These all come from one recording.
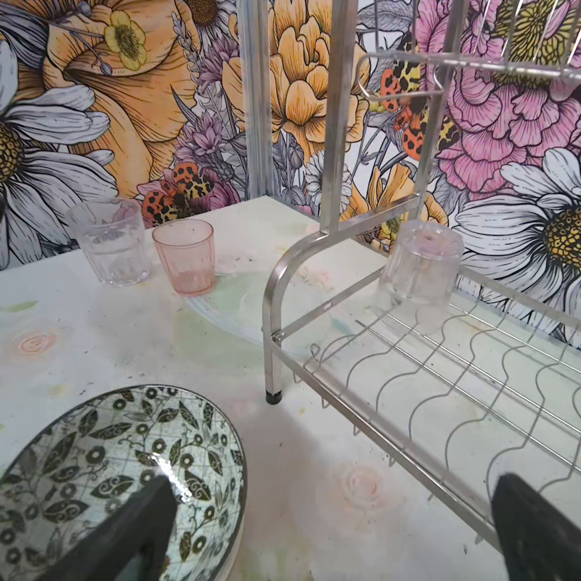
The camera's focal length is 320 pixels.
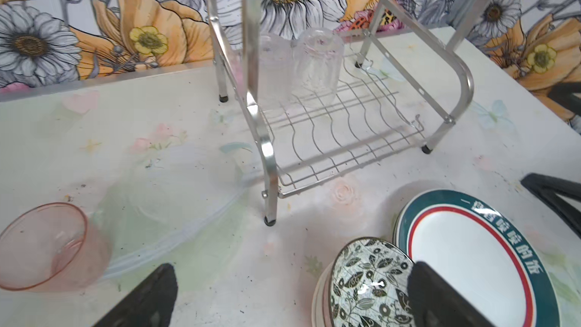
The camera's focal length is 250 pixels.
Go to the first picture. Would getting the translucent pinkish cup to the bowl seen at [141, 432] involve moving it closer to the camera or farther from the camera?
Closer.
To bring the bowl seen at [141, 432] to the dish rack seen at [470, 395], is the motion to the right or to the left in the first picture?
Right.
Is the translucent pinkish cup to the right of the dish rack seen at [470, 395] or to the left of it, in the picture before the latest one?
Left.
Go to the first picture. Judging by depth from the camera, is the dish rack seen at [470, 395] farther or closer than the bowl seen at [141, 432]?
Farther.
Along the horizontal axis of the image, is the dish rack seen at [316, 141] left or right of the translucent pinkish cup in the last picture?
Right.
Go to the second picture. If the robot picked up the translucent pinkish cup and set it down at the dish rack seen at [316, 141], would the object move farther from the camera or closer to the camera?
Farther.
